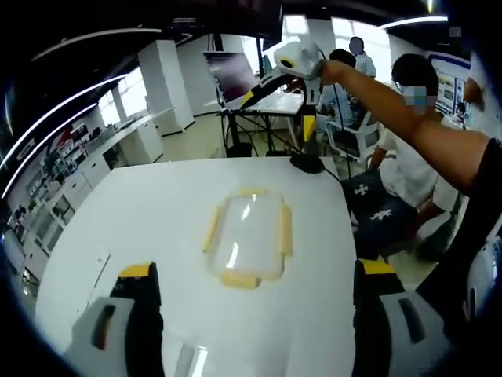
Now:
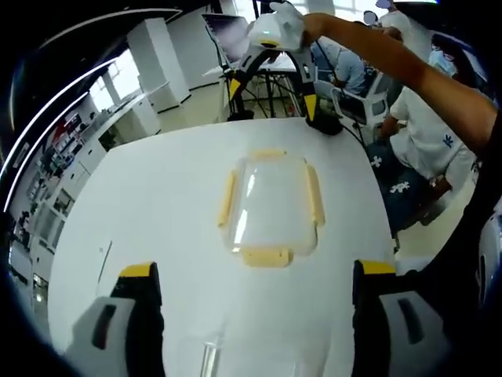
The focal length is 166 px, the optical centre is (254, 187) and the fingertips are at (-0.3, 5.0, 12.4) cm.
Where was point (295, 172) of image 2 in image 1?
[272, 209]
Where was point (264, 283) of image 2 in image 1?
[235, 301]
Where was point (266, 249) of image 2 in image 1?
[239, 273]
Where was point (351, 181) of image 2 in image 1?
[323, 218]
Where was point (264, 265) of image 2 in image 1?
[236, 287]
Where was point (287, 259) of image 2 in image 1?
[255, 283]
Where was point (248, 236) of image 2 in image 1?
[226, 262]
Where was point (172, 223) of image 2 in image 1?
[164, 245]
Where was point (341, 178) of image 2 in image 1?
[314, 216]
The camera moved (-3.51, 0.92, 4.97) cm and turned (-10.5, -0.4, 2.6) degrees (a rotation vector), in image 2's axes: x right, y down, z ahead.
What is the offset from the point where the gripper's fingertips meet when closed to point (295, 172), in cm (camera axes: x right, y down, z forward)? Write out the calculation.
Match in image 1: (272, 209)
Lens distortion: small
With the camera's turn undone = (272, 209) rotated by (10.5, 0.4, -2.6) degrees = (273, 178)
Shift in x = 273 − 295 = -22 px
Pixels from centre = 273 − 254 = 19 px
Depth = (focal length × move right − pixels from centre × move ahead) ÷ shift = (166 × (-3.51) − 19 × 4.97) ÷ (-22) = (-582.66 − 94.43) ÷ (-22) = -677.09 ÷ (-22) = 30.8 cm
Right of the camera ≈ 7.7 cm
Down from the camera ≈ -3.0 cm
Offset = (right, down, depth) − fingertips = (7.7, -3.0, 30.8) − (-0.3, 5.0, 12.4) = (8.0, -8.0, 18.4) cm
Is that point where the fingertips would close? no
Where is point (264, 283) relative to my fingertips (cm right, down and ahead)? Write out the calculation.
Match in image 1: (235, 301)
Lens distortion: too large to triangulate
Depth ≈ 19.5 cm
Right of the camera ≈ 1.3 cm
Down from the camera ≈ 12.7 cm
Offset = (right, down, depth) − fingertips = (1.3, 12.7, 19.5) − (-0.3, 5.0, 12.4) = (1.6, 7.7, 7.1) cm
Is that point where the fingertips would close? no
